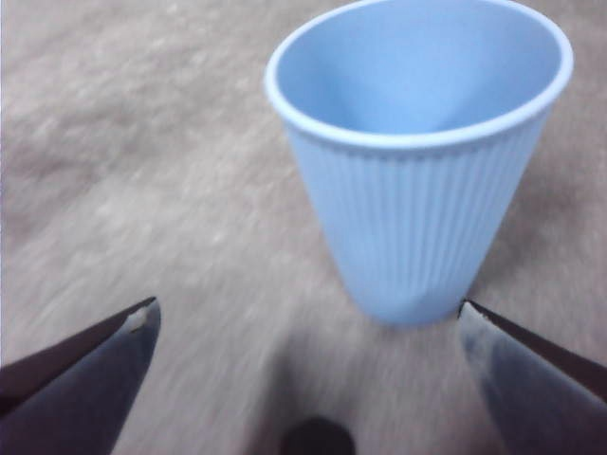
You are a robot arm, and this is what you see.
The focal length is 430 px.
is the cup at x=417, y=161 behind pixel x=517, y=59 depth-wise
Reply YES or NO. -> NO
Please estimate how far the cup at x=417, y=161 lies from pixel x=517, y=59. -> Roughly 58 millimetres
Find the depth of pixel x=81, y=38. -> Roughly 463 millimetres
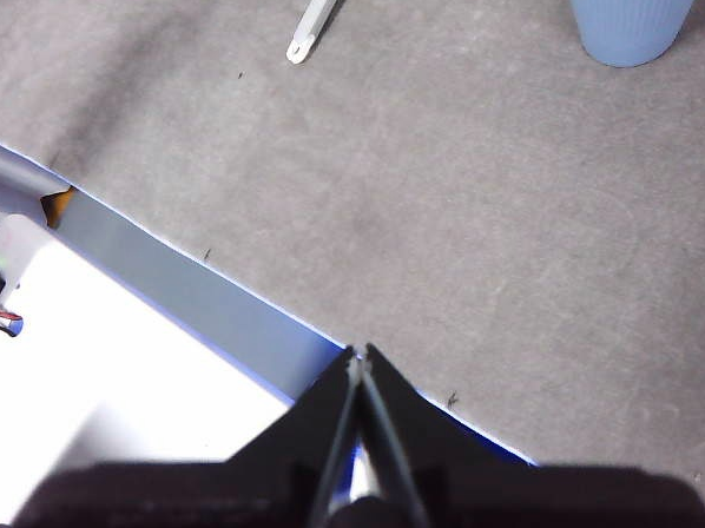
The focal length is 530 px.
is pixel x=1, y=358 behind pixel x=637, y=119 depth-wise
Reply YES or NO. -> YES
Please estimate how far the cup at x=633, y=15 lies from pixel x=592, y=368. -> Roughly 189 millimetres
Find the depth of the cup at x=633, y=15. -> Roughly 273 millimetres
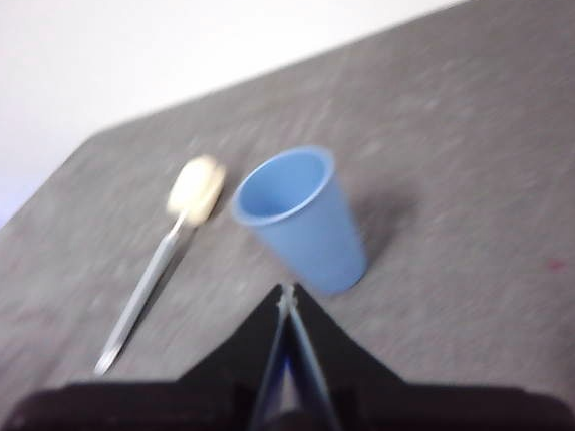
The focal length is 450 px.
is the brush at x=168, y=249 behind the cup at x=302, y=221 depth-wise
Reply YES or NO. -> YES
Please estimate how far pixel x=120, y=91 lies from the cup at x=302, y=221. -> Roughly 790 millimetres
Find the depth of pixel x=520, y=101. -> Roughly 445 millimetres
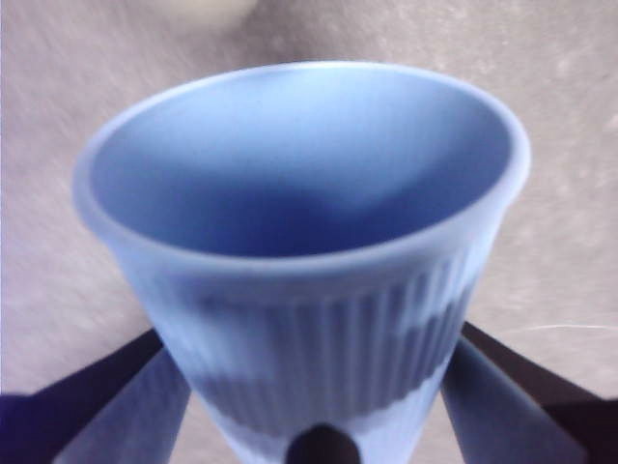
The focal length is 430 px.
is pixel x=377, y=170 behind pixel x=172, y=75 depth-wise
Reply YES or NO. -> NO
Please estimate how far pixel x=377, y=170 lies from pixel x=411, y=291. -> Roughly 73 millimetres
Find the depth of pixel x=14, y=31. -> Roughly 150 millimetres
